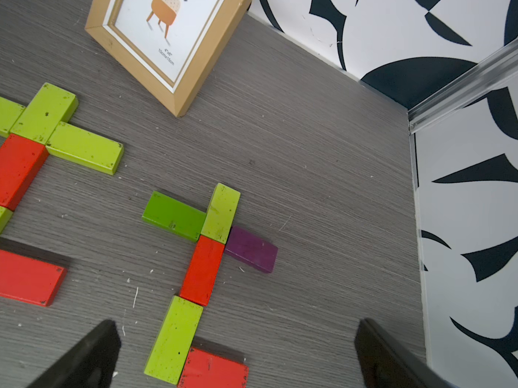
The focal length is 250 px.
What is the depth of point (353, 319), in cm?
29.9
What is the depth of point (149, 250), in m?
0.245
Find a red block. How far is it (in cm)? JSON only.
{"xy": [0, 273], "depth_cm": 19.2}
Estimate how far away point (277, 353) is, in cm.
25.4
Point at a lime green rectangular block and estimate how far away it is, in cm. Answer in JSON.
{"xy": [170, 349], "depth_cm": 21.4}
